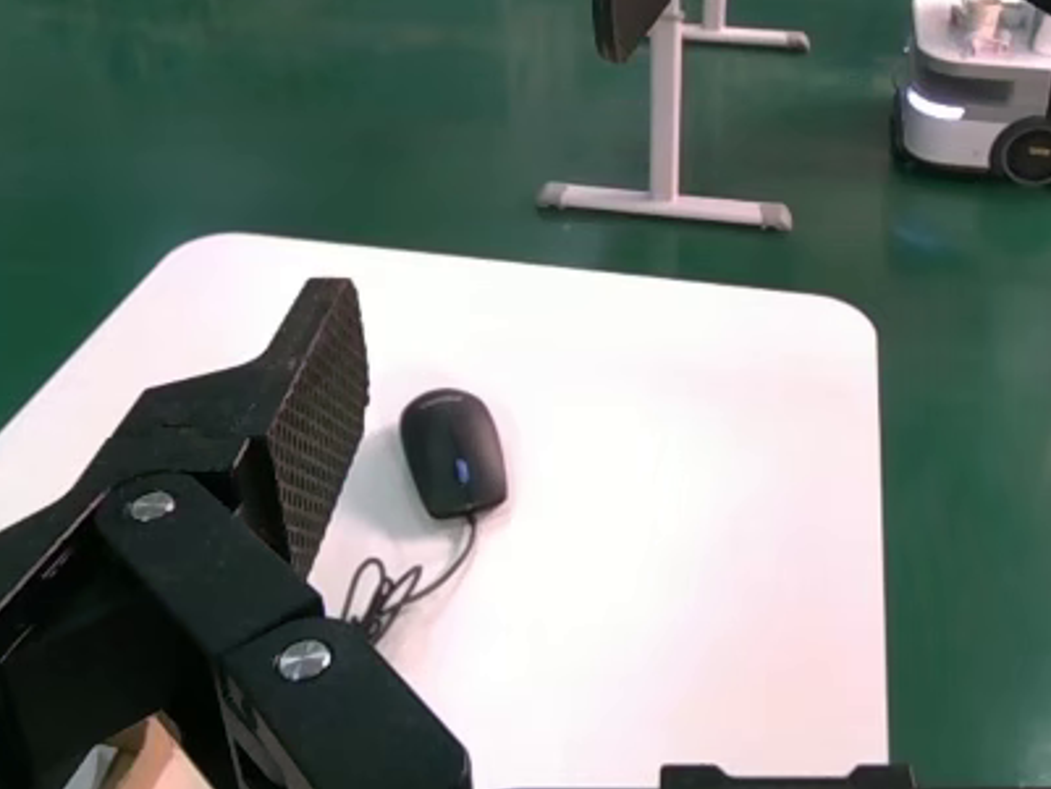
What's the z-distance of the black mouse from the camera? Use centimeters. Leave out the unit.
70.1
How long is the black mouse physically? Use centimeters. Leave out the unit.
8.0
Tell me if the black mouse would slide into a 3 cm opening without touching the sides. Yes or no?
No.
